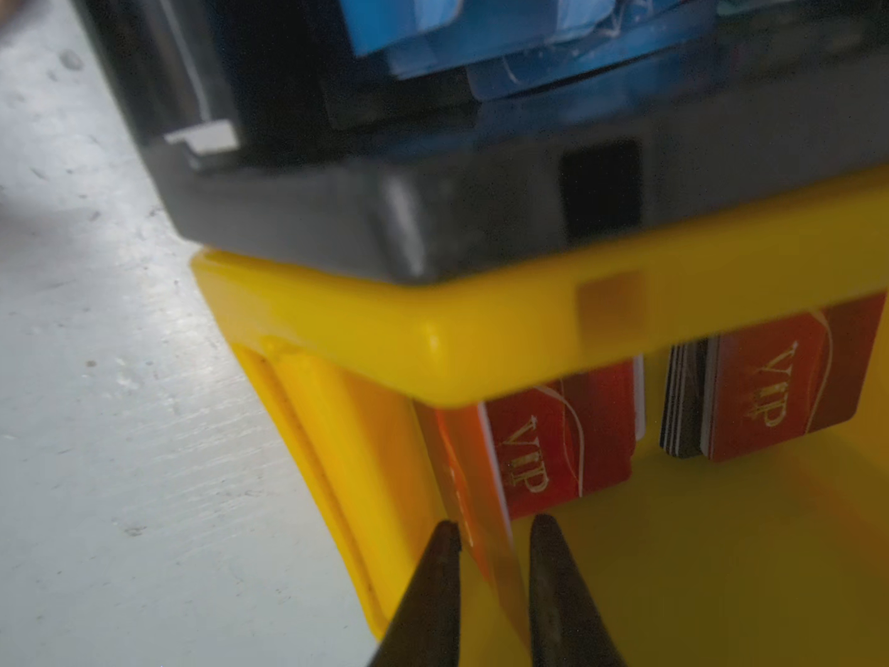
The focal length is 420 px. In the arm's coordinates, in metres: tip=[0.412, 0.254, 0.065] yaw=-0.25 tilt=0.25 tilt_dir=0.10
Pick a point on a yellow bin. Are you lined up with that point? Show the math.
Yellow bin: pixel (879, 581)
Going straight down, the gripper lands at: (428, 411)
Gap right in the picture ~ 0.107 m
Gap up in the picture ~ -0.020 m
Picture right, in the arm's axes = (cos(yaw), sin(yaw)) = (cos(-0.25), sin(-0.25)) = (0.969, -0.247)
Picture up, in the arm's axes = (-sin(yaw), cos(yaw)) = (0.247, 0.969)
Move = gap right * picture right + gap up * picture up = 0.107 * (0.969, -0.247) + (-0.020) * (0.247, 0.969) = (0.099, -0.046) m
Target = tip + move = (0.412, 0.254) + (0.099, -0.046) = (0.511, 0.208) m
Distance to move = sqrt(0.099**2 + (-0.046)**2) = 0.109 m
Lined up (within 0.02 m)? 0.109 >= 0.02, so no
